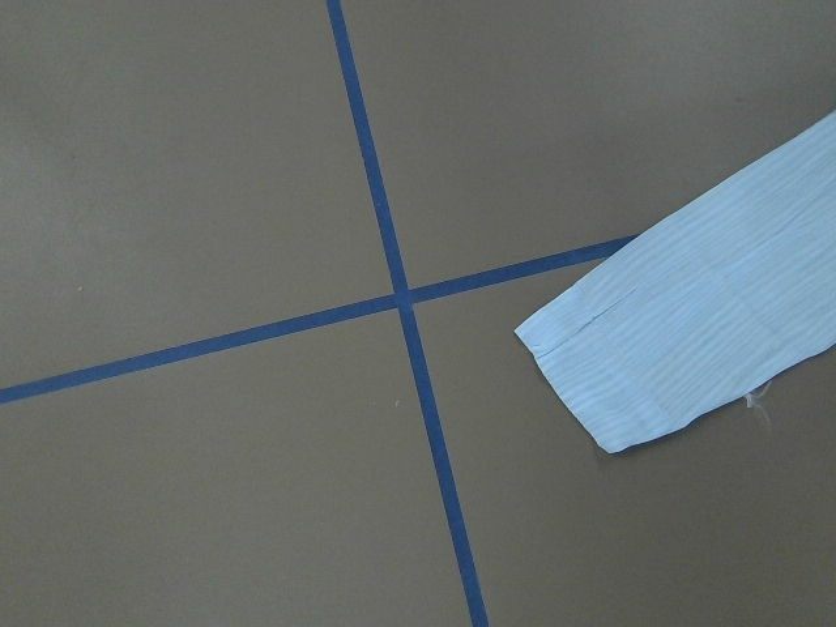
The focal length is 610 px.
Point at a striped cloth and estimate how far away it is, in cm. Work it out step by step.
Location: (715, 301)
Edge pixels: (671, 216), (774, 375)
Size in pixels = √((774 - 671)² + (375 - 216)²) = 189 px
Real size ≈ 12.1 cm
Depth = focal length × real size / size in pixels = 610 × 12.1 / 189 = 39.1 cm
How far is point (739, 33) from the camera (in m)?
0.423
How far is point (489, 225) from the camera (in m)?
0.413
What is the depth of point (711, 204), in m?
0.405
